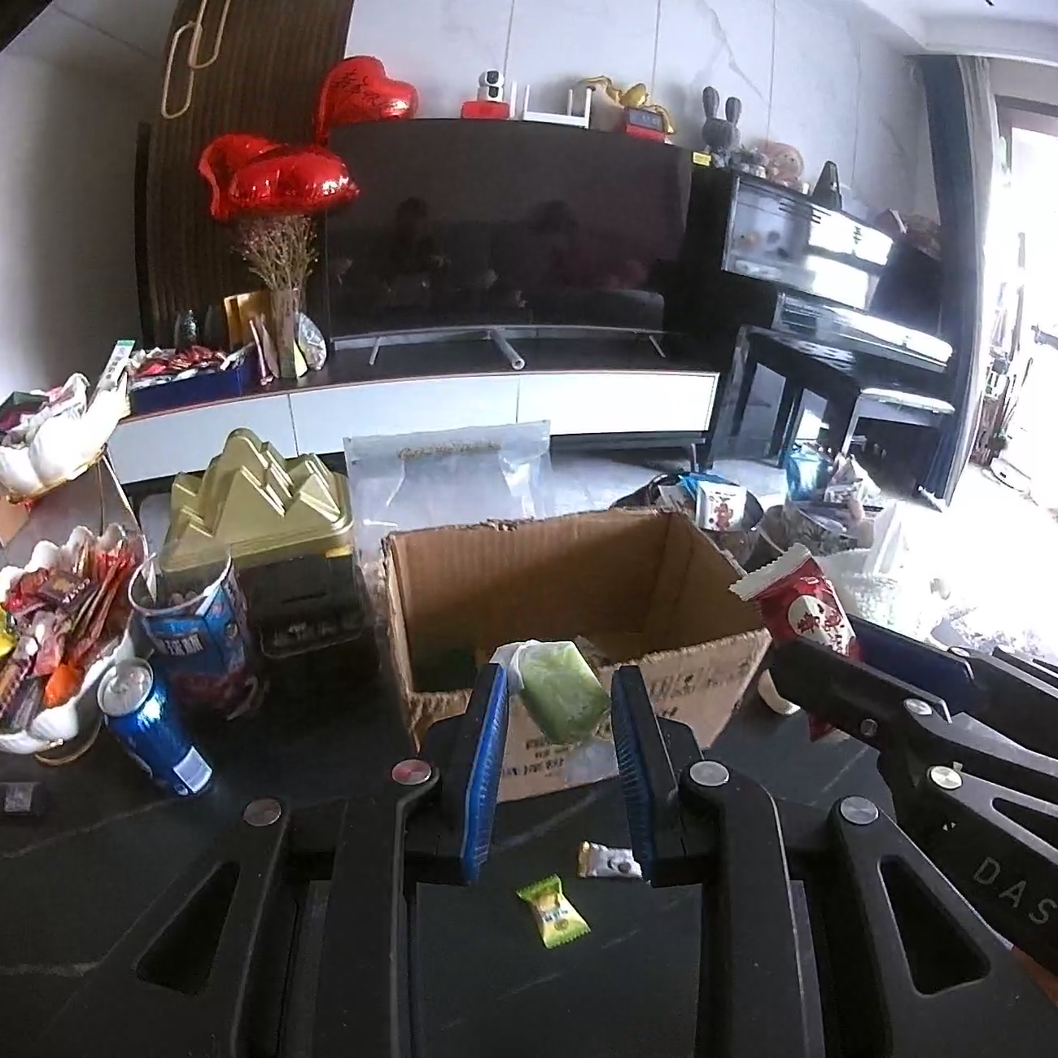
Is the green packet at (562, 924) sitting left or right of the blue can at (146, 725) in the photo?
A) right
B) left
A
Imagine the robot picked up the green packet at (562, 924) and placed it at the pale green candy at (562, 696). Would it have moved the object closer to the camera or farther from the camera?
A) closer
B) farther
A
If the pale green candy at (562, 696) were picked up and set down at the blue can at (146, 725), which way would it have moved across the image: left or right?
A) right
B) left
B
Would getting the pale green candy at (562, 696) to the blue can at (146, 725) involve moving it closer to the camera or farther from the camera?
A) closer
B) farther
B
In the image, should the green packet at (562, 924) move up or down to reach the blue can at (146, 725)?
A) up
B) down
A
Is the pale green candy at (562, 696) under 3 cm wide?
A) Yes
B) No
A
